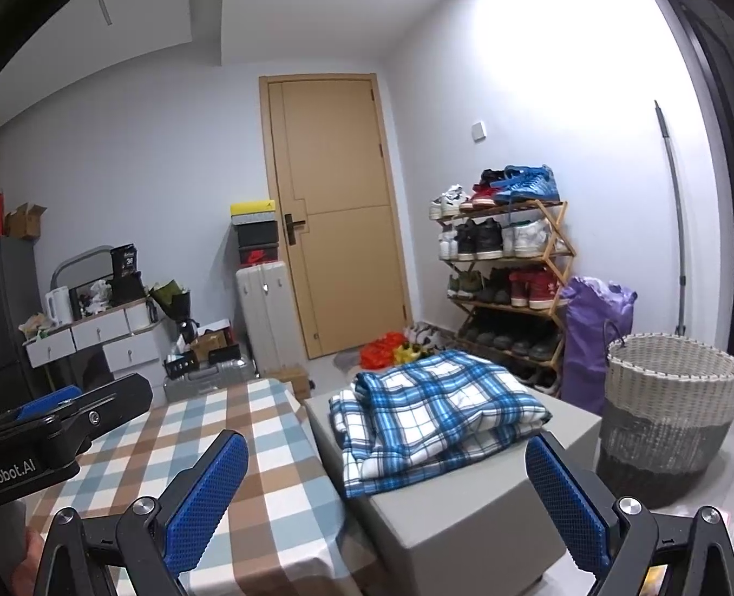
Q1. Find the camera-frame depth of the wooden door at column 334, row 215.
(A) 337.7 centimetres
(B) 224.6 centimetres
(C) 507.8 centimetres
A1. B

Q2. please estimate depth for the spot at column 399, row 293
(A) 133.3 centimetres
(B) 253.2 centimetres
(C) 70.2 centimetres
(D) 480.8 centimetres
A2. B

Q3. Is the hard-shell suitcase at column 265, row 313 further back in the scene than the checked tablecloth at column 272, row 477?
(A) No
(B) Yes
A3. B

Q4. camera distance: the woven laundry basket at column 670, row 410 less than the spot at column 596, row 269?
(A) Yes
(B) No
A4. A

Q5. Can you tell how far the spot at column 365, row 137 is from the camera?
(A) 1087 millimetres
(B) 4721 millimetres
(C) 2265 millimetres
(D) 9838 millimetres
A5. C

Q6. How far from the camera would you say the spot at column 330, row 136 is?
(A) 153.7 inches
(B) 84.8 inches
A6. B

